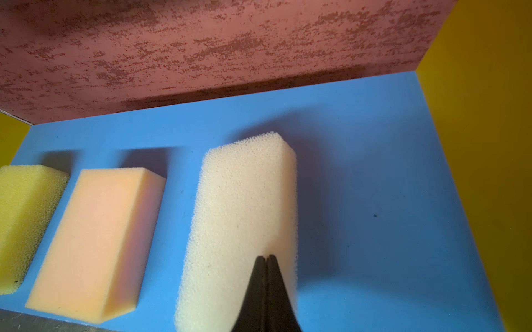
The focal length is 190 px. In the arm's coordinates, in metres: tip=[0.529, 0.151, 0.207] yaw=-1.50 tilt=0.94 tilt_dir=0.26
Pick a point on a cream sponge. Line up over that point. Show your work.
Cream sponge: pixel (91, 273)
Where the gripper would land: (276, 264)
Error right in the image: about -0.126 m
Error up in the image: about -0.005 m
Image right, in the arm's axes = (cos(yaw), sin(yaw)) = (cos(-1.50), sin(-1.50)) = (0.071, -0.997)
Image up, in the arm's axes = (-sin(yaw), cos(yaw)) = (0.997, 0.071)
Move = error right * image right + error up * image up = -0.126 * (0.071, -0.997) + (-0.005) * (0.997, 0.071) = (-0.014, 0.125) m
New position = tip + move = (0.529, 0.151) + (-0.014, 0.125) = (0.515, 0.276) m
Length of the move = sqrt((-0.014)^2 + 0.125^2) = 0.126 m
Lined up to begin with (within 0.02 m)? 0.126 >= 0.02, so no
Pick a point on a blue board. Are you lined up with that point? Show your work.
Blue board: pixel (390, 271)
Where the gripper would land: (276, 264)
Error right in the image: about 0.073 m
Error up in the image: about -0.004 m
Image right, in the arm's axes = (cos(yaw), sin(yaw)) = (cos(-1.50), sin(-1.50)) = (0.071, -0.997)
Image up, in the arm's axes = (-sin(yaw), cos(yaw)) = (0.997, 0.071)
Move = error right * image right + error up * image up = 0.073 * (0.071, -0.997) + (-0.004) * (0.997, 0.071) = (0.001, -0.073) m
New position = tip + move = (0.529, 0.151) + (0.001, -0.073) = (0.530, 0.078) m
Length of the move = sqrt(0.001^2 + (-0.073)^2) = 0.073 m
Lined up (within 0.02 m)? 0.073 >= 0.02, so no
